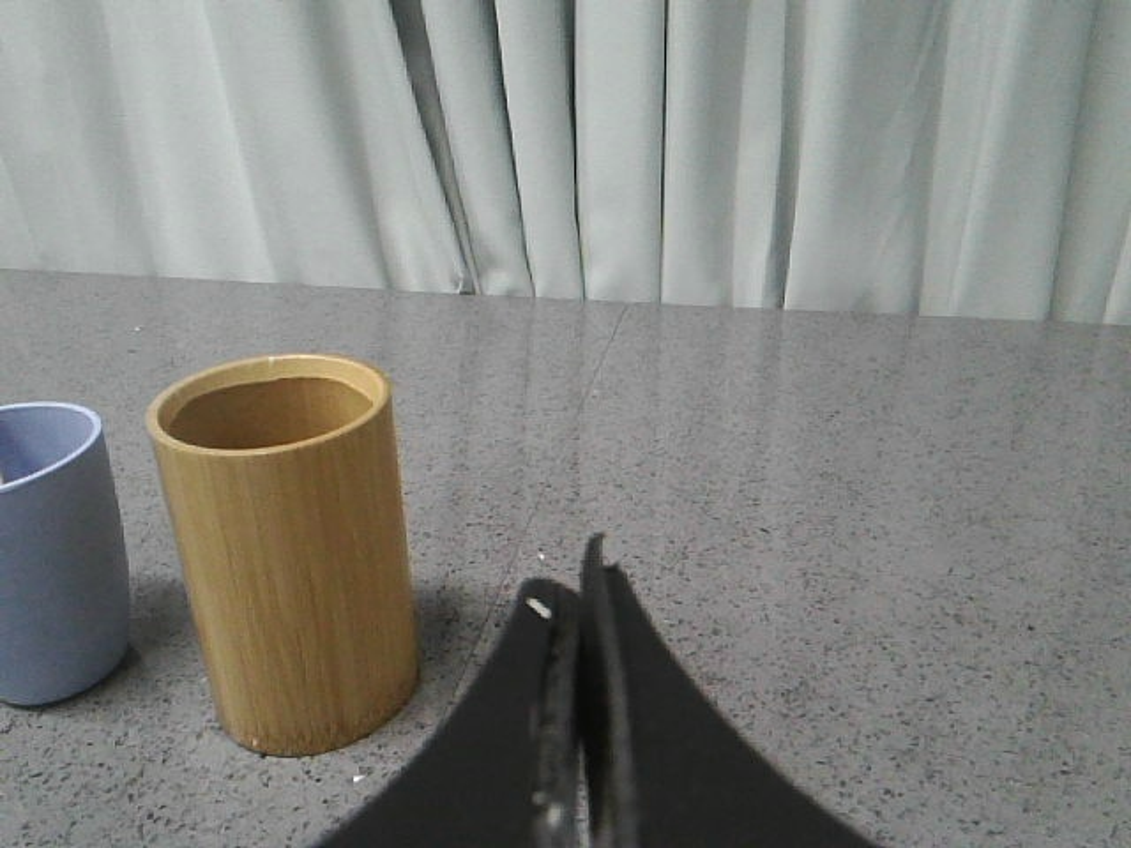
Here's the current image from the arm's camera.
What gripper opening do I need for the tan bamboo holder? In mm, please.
77 millimeters
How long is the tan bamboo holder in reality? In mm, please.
150 millimeters
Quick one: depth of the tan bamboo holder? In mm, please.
307 millimeters
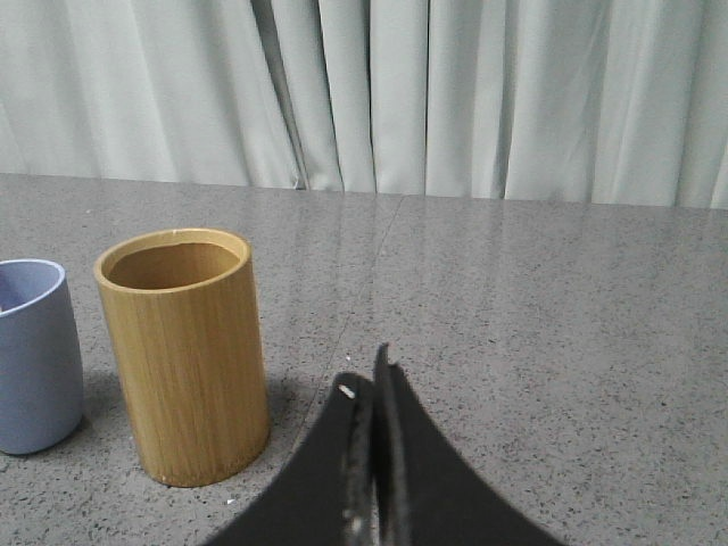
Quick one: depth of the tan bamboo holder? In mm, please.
291 millimeters
